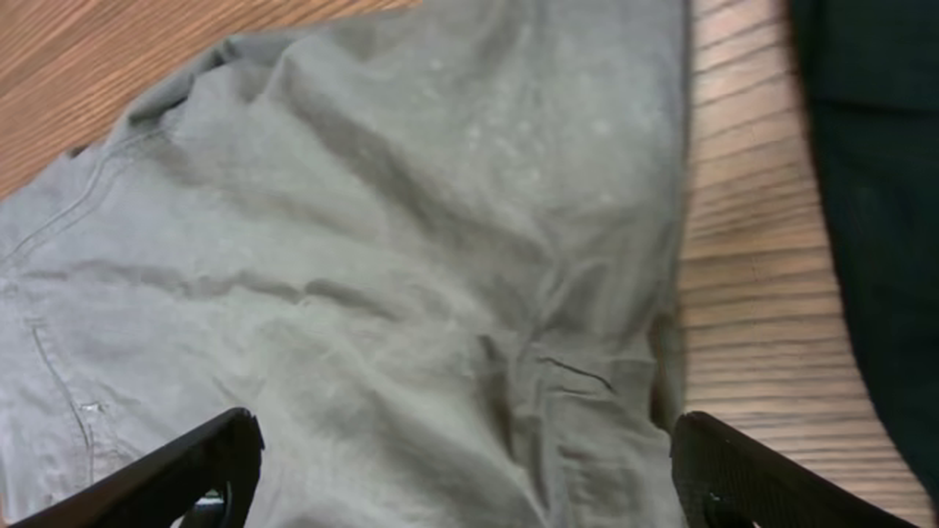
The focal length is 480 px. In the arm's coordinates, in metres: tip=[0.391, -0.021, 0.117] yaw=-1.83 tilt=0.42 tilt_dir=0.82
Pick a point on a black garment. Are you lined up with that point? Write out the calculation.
Black garment: at (866, 38)
Going straight down, the gripper lands at: (570, 280)
Error right in the image ≈ 0.082 m
Error up in the image ≈ 0.086 m
Image right, in the arm's axes = (cos(yaw), sin(yaw)) = (cos(-1.83), sin(-1.83)) = (-0.256, -0.967)
Image up, in the arm's axes = (-sin(yaw), cos(yaw)) = (0.967, -0.256)
Move = error right × image right + error up × image up = 0.082 × (-0.256, -0.967) + 0.086 × (0.967, -0.256) = (0.062, -0.101) m
Goal = tip + move = (0.391, -0.021) + (0.062, -0.101) = (0.453, -0.122) m
Length of the move = √(0.062² + (-0.101)²) = 0.119 m
Lined up (within 0.02 m)? 0.119 ≥ 0.02, so no
